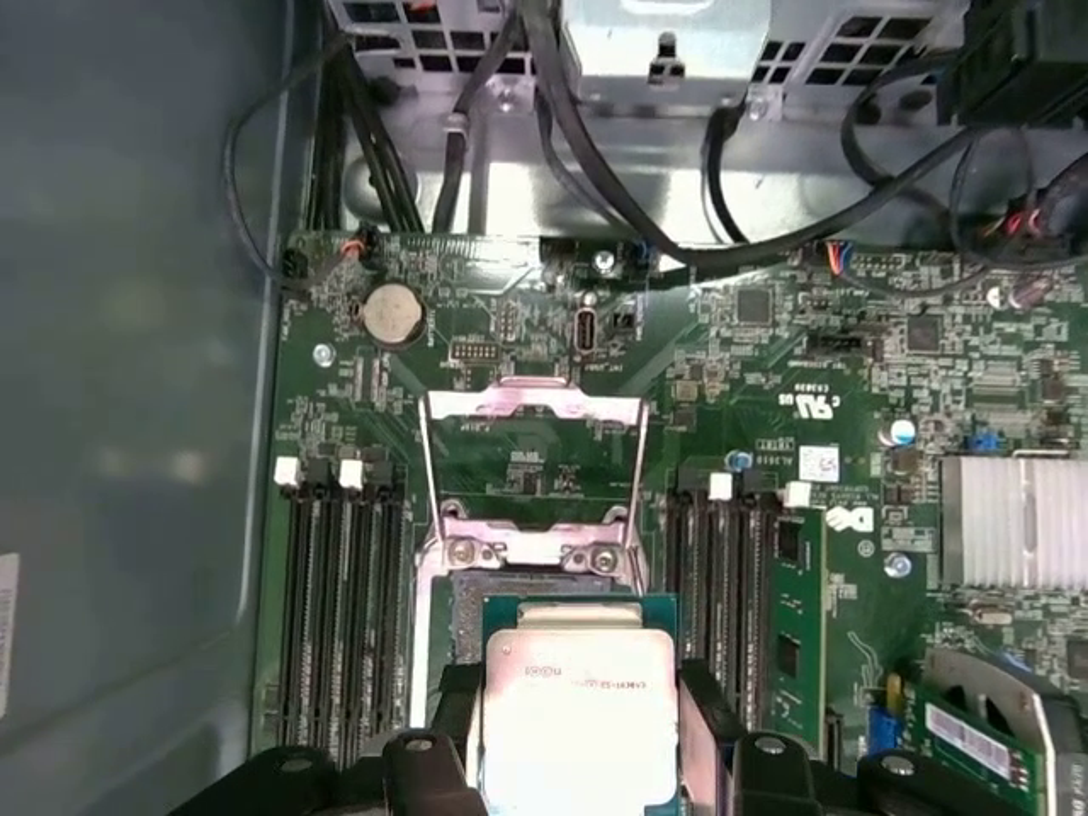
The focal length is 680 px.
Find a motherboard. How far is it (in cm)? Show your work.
Position in the image: (776, 446)
Opposite edges: (268, 496), (1068, 514)
Size in the image = sqrt((1068 - 268)^2 + (514 - 496)^2) = 800 px
Physical size ≈ 26.0 cm
Depth = focal length * physical size / size in the image = 680 * 26.0 / 800 = 22.1 cm
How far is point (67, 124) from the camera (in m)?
0.132
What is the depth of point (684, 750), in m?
0.141
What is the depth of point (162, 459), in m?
0.170
